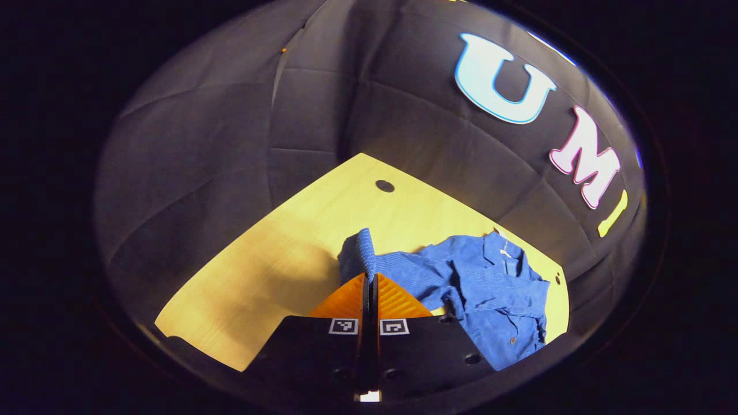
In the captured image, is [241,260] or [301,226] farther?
[301,226]

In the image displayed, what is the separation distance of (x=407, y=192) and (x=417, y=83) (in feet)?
1.138

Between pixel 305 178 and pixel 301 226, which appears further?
pixel 305 178

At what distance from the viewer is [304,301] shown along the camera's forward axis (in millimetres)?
215

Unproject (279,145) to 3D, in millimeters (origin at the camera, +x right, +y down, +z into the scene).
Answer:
(-315, -270, 549)

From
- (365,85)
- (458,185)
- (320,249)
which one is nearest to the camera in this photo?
(320,249)

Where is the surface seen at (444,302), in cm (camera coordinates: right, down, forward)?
(12.5, 16.7, 25.7)

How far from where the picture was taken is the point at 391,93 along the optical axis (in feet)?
1.295

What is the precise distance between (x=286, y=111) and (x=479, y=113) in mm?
560

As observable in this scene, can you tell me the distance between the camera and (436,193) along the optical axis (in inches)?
21.82

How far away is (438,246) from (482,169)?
0.317 metres

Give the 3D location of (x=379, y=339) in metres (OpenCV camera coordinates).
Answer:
(0.004, 0.060, 0.060)

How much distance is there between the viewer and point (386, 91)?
1.291ft

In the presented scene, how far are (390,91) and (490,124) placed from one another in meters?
0.287

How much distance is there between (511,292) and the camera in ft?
0.984

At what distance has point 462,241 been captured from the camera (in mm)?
383

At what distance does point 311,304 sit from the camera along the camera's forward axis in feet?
0.705

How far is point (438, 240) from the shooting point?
401mm

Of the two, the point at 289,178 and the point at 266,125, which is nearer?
the point at 266,125

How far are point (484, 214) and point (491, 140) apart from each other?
0.974 feet

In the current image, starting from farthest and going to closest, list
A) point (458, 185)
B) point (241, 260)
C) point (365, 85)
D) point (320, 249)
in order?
point (458, 185)
point (365, 85)
point (320, 249)
point (241, 260)

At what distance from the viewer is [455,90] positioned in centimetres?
33.2

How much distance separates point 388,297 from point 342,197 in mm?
327
